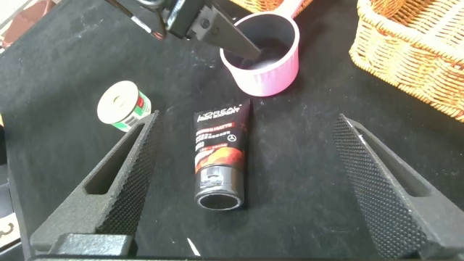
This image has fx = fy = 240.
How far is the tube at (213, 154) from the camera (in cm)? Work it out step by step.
Real size ≈ 5.1 cm
Endpoints: (196, 154), (244, 154)
Apparent size = 244 − 196 = 48 px
Distance = focal length × real size / apparent size = 240 × 5.1 / 48 = 25.5 cm
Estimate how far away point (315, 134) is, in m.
0.252
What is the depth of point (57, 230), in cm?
7.0
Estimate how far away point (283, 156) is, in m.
0.254
